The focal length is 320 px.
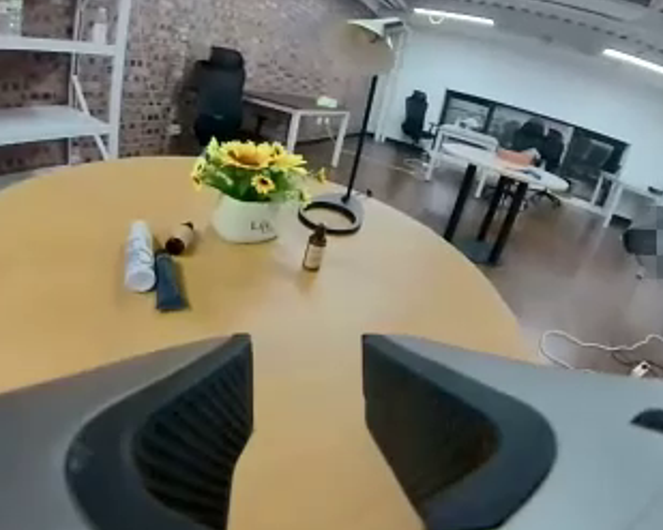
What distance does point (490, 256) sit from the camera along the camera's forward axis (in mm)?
2550

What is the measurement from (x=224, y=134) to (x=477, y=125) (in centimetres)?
478.6

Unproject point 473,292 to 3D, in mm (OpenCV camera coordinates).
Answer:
(268, 60, 615)

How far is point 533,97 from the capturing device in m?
4.572

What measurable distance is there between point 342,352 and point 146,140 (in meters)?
2.579

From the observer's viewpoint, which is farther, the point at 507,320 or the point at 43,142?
the point at 43,142

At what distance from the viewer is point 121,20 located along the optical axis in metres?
1.100

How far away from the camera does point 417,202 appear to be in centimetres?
345.7

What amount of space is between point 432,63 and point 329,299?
19.427 ft

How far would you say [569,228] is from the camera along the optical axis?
3.898 metres

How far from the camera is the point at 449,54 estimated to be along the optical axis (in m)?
4.704

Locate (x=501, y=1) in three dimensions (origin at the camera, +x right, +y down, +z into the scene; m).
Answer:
(2.630, -3.624, 3.434)

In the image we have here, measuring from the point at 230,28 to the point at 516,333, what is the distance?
10.212 ft

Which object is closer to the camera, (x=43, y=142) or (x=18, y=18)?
(x=18, y=18)

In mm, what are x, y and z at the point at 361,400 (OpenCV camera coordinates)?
(34, 152, 371)

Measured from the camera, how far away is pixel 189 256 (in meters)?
0.499

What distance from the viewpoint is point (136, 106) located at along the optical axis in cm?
199.0

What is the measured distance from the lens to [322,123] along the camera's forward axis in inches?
178.37

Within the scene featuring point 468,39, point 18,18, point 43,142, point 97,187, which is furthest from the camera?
point 468,39

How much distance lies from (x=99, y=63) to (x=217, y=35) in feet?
3.729

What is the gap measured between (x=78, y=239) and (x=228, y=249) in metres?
0.251

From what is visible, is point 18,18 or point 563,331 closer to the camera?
point 18,18

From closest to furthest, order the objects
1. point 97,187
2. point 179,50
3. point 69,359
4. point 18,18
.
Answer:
point 69,359 → point 97,187 → point 18,18 → point 179,50
